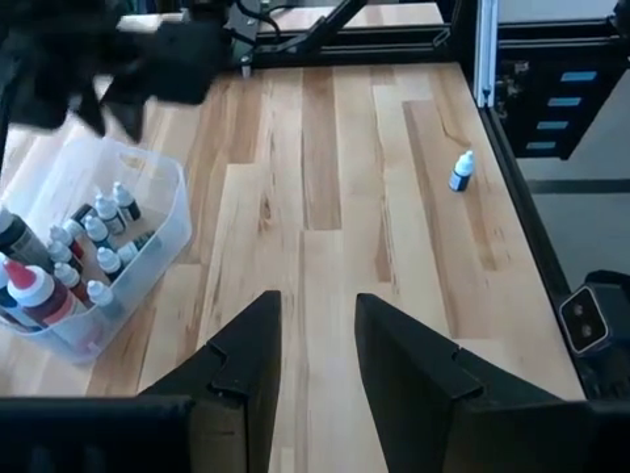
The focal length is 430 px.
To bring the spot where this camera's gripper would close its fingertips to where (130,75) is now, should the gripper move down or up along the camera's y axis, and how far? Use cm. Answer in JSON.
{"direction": "up", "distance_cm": 13.1}

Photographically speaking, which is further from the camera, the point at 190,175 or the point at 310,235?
the point at 190,175

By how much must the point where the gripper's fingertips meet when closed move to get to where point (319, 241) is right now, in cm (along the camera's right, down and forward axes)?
(0.1, -1.5, 33.9)

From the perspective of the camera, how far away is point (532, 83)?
2.185 feet

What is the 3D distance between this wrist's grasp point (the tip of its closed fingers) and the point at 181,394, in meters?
0.06

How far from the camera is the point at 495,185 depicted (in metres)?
0.50

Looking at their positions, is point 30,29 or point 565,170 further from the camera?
point 565,170

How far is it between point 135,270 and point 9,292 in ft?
0.32

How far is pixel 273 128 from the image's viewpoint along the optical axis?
561mm

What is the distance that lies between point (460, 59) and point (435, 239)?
1.090 feet

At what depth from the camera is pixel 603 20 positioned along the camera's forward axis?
660 millimetres

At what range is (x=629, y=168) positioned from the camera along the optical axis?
175.5 cm

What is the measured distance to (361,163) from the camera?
52.0 cm

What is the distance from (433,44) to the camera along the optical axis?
0.65m

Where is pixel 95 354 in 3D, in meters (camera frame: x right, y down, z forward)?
(-0.195, 0.104, 0.362)

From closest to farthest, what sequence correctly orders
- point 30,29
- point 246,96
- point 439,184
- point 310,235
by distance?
1. point 30,29
2. point 310,235
3. point 439,184
4. point 246,96

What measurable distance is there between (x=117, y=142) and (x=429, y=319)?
1.451 ft

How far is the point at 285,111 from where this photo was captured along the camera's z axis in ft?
1.92

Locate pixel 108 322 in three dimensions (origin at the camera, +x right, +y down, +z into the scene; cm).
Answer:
(-18.2, 7.6, 36.1)

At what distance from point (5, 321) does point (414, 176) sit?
0.44m

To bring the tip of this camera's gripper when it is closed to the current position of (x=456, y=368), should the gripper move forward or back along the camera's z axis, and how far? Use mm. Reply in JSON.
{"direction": "back", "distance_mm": 40}

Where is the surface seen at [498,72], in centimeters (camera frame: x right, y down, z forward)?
(27.3, -24.5, 65.4)

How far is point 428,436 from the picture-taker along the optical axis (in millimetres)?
68

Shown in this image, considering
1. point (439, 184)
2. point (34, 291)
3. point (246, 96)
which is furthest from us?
point (246, 96)

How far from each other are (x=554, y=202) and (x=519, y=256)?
4.566 ft

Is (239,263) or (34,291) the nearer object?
(34,291)

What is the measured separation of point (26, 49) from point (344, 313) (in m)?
0.31
